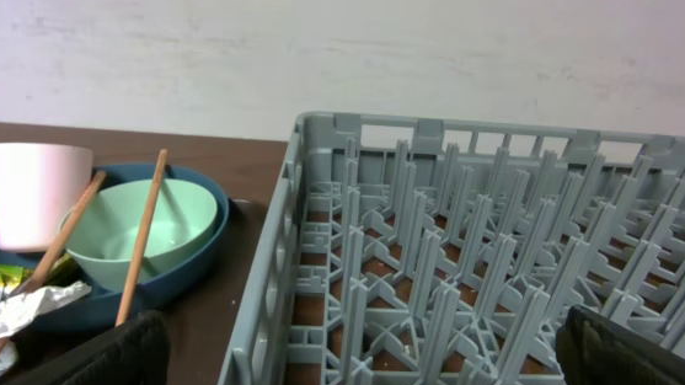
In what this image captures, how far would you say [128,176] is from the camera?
393 mm

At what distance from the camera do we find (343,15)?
534 millimetres

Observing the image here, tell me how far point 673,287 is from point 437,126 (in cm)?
27.3

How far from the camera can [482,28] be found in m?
0.538

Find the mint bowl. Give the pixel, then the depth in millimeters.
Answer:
(178, 224), 384 millimeters

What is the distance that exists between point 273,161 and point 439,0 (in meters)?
0.309

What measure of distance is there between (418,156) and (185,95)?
14.05 inches

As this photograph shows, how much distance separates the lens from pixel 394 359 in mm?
278

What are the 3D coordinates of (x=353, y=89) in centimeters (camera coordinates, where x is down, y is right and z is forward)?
(-14.9, 1.7, 58.0)

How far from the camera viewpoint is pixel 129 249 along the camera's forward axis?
14.46 inches

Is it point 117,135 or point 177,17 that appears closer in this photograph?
point 177,17

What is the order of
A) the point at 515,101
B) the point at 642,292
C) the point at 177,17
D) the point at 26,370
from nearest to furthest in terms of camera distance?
the point at 26,370 < the point at 642,292 < the point at 177,17 < the point at 515,101

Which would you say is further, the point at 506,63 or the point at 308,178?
the point at 506,63

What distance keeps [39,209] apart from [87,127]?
35.3 cm

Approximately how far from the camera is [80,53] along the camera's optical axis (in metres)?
0.563

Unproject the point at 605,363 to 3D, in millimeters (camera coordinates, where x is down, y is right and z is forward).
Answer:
(34, 52, 76)

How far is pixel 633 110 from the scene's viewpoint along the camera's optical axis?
1.921 feet

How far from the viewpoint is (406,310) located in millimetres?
307
